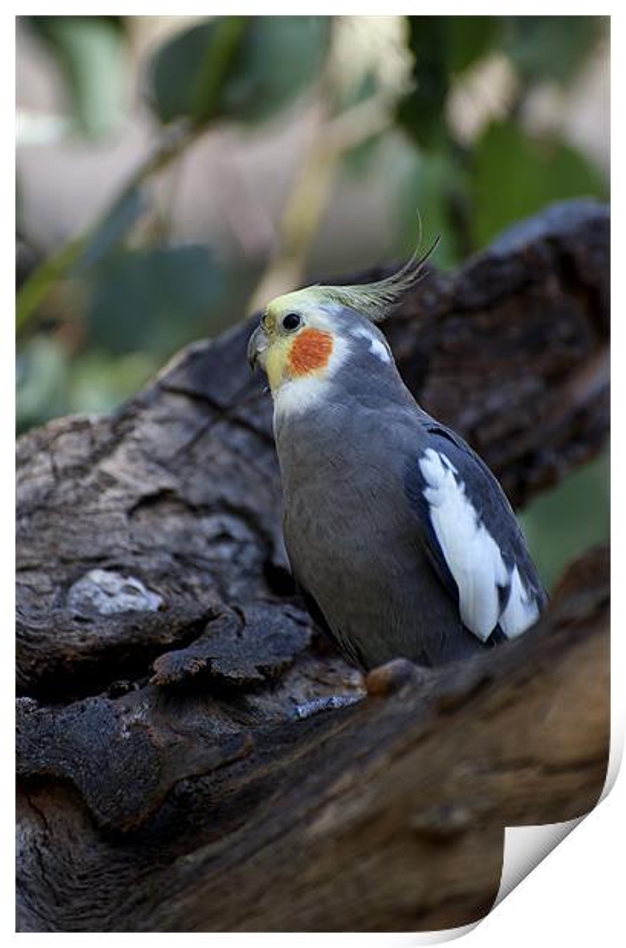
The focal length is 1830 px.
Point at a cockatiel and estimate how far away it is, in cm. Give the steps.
Pixel: (383, 491)
Edges: (294, 292), (459, 656)
Apparent span = sqrt((459 - 294)^2 + (656 - 292)^2) = 400 px
Physical span: about 14.5 cm
Depth = focal length * physical span / apparent span = 1830 * 14.5 / 400 = 66.3 cm
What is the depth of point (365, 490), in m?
0.66
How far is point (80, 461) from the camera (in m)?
0.78
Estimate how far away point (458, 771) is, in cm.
56.7
